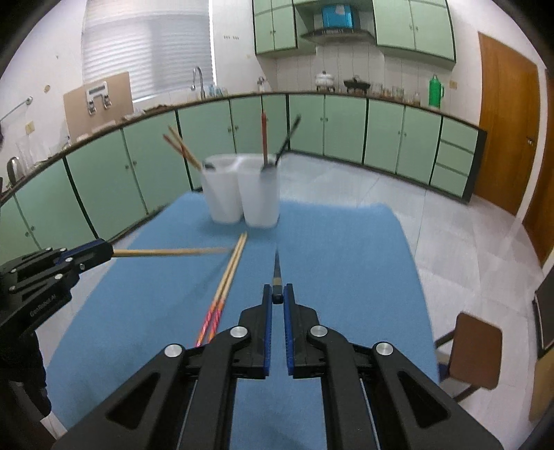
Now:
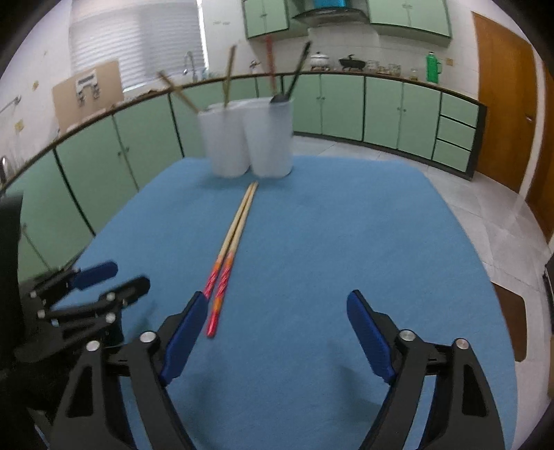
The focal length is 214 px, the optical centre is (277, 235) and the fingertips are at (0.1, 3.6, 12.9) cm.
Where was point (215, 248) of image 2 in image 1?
[210, 293]
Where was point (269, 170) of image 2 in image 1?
[259, 221]
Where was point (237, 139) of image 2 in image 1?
[232, 194]
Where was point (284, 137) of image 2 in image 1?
[271, 196]
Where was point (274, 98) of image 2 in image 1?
[264, 166]
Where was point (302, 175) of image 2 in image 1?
[289, 224]
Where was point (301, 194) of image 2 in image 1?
[285, 245]
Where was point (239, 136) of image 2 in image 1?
[233, 192]
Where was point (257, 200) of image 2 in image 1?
[247, 250]
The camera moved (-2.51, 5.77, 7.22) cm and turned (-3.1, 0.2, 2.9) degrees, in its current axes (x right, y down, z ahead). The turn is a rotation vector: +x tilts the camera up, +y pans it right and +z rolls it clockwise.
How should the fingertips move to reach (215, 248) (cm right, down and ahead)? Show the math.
Same point in image 1: (210, 293)
Lens distortion: too large to triangulate
Depth by eye ≈ 22.2 cm
Right of the camera ≈ -6.6 cm
Down from the camera ≈ 1.4 cm
From the fingertips = (right, down, depth) - fingertips = (-6.6, 1.4, 22.2) - (0.1, 3.6, 12.9) = (-6.7, -2.2, 9.3) cm
Is that point where the fingertips would close? no
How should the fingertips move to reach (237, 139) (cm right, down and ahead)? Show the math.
Same point in image 1: (232, 194)
Lens distortion: too large to triangulate
Depth by eye ≈ 30.0 cm
Right of the camera ≈ -6.1 cm
Down from the camera ≈ -14.7 cm
From the fingertips = (right, down, depth) - fingertips = (-6.1, -14.7, 30.0) - (0.1, 3.6, 12.9) = (-6.2, -18.3, 17.1) cm
Is that point where the fingertips would close? no
